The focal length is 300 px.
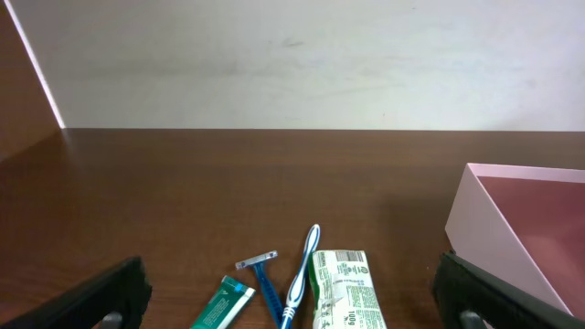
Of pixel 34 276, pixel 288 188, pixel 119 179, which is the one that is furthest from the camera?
pixel 119 179

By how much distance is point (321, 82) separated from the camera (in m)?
0.583

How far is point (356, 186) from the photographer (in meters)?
0.443

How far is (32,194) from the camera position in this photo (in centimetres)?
43.6

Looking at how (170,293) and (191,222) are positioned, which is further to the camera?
(191,222)

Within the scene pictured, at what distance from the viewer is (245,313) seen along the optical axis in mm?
268

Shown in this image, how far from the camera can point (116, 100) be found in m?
0.626

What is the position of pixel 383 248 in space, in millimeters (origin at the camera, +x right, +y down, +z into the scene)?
(101, 94, 335)

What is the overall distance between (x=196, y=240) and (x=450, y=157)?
0.437 metres

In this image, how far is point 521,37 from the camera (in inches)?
20.52

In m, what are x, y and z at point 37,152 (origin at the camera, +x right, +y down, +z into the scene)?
(-0.488, -0.025, 0.557)

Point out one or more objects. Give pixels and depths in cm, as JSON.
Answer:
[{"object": "toothpaste", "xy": [224, 306], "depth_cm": 26.2}]

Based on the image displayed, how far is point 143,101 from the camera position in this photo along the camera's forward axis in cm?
62.4

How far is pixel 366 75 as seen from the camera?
0.571 meters

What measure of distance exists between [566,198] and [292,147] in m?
0.388

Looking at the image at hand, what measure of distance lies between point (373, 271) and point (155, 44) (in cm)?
55.0

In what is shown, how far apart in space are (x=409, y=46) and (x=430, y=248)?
1.237 feet

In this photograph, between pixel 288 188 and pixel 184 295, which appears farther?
pixel 288 188
